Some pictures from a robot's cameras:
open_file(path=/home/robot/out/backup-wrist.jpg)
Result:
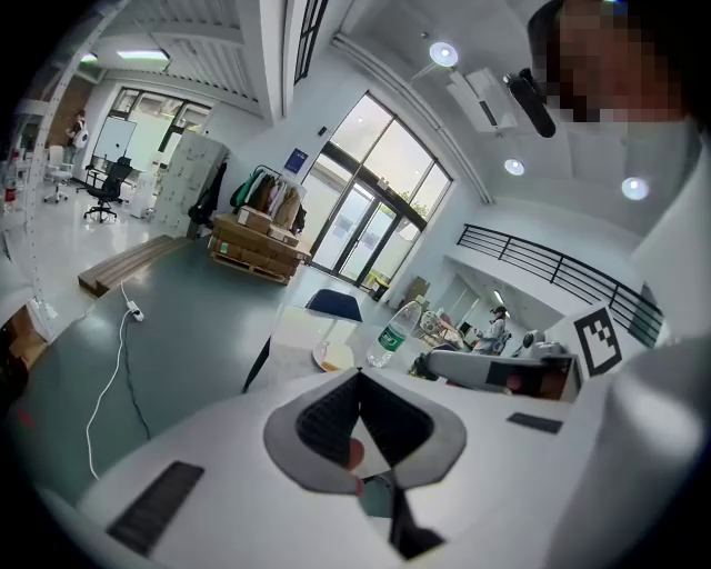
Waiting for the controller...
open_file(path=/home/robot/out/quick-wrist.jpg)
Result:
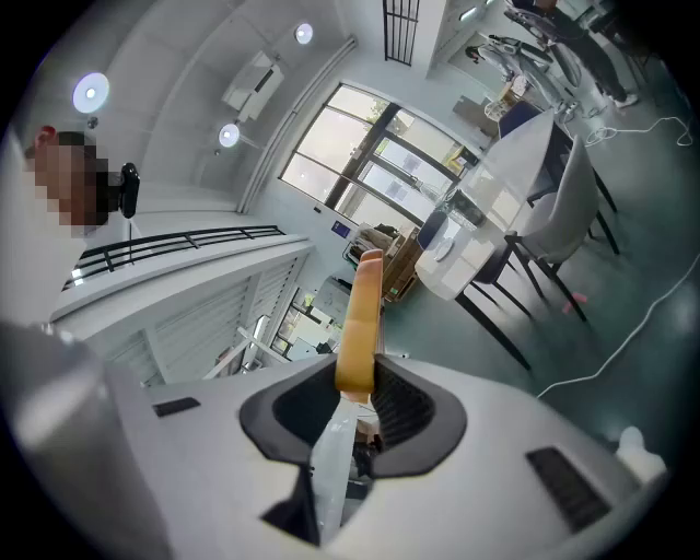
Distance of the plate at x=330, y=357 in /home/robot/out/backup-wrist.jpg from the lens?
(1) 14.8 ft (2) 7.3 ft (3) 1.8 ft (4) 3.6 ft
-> 3
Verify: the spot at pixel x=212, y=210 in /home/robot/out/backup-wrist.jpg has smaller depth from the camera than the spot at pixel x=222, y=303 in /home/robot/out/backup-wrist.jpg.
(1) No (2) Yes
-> 1
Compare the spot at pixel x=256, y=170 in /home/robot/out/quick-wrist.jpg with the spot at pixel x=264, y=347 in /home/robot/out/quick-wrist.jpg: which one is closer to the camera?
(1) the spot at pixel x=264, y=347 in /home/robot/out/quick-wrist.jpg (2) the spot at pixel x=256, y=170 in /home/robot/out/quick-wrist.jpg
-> 1
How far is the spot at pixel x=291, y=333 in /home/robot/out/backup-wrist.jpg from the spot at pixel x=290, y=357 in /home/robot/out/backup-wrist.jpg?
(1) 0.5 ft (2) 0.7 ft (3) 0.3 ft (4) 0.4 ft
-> 4
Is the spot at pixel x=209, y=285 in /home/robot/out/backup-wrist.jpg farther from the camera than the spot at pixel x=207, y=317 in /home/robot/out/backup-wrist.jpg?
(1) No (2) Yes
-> 2
